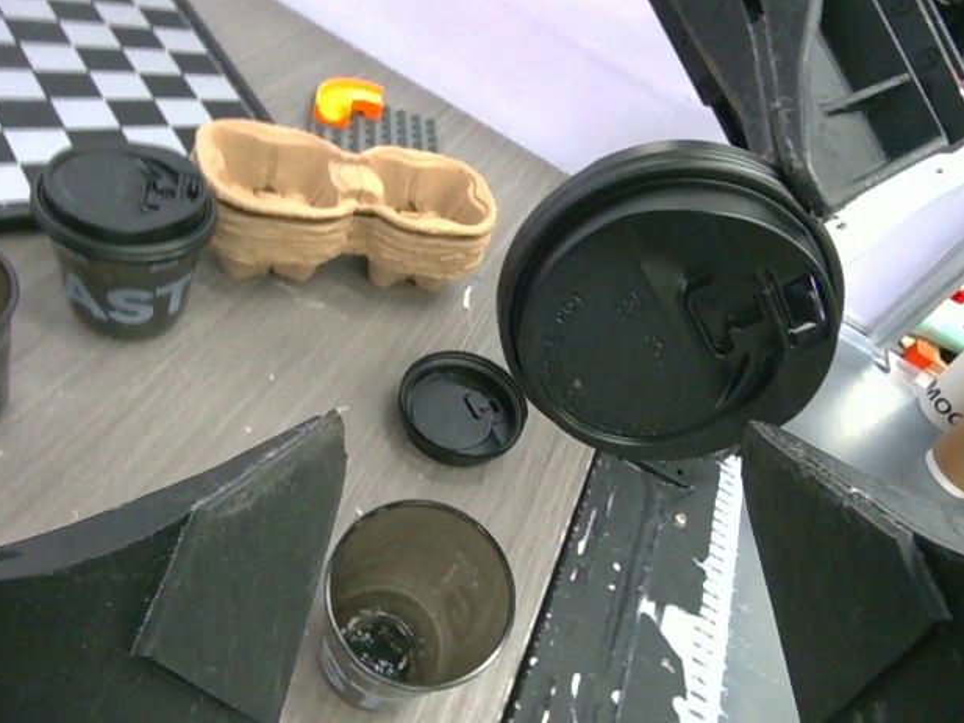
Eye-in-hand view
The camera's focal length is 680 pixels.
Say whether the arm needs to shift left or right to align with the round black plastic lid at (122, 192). left
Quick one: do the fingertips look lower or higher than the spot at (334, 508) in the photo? higher
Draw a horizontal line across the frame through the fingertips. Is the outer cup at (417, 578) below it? yes
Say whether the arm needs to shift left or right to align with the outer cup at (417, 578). left
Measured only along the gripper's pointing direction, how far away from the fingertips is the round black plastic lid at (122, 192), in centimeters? 22.3 centimeters
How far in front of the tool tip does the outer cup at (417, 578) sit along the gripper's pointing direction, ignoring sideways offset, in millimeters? 61 millimeters
